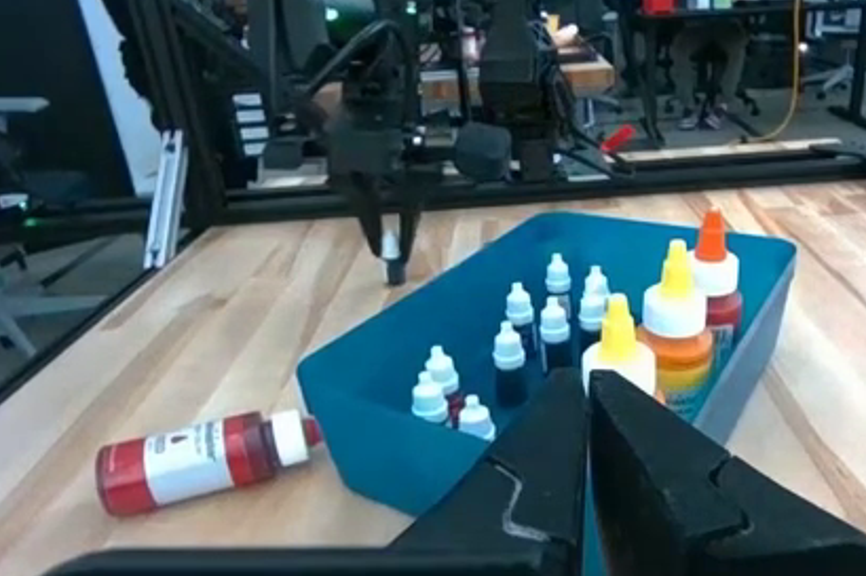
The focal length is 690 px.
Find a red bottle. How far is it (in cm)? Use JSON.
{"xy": [157, 471], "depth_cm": 32.2}
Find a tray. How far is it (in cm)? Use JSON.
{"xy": [404, 458], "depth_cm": 30.0}
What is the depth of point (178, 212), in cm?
67.5
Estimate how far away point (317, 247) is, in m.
0.657
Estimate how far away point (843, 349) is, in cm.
43.0
